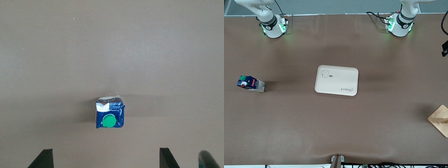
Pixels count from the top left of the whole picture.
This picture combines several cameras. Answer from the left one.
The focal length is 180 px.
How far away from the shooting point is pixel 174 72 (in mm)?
624

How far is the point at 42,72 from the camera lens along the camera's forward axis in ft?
2.082

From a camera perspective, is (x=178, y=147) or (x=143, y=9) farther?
(x=178, y=147)

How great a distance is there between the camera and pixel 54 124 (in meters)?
0.652

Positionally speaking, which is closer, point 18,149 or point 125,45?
point 125,45

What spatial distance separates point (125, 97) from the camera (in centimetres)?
63.7

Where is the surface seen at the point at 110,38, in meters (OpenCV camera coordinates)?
(-0.005, -0.157, 0.618)

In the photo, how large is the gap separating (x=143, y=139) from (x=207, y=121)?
241 millimetres

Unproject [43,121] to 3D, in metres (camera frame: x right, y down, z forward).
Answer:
(-0.246, 0.134, 0.652)

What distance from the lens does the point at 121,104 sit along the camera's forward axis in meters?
0.454

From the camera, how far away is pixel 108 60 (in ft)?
2.052

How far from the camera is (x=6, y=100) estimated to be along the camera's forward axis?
0.647m

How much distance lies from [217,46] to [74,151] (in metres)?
0.631

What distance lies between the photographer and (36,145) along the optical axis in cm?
66.1

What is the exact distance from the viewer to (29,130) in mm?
656

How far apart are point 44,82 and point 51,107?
9.3 centimetres

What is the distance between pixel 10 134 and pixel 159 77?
0.571 m

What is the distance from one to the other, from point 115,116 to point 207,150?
43.2 cm

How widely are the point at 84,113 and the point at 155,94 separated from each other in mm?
261

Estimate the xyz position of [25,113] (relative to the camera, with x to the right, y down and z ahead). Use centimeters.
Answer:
(-31.0, 10.6, 65.0)

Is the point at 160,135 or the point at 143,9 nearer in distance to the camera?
the point at 143,9
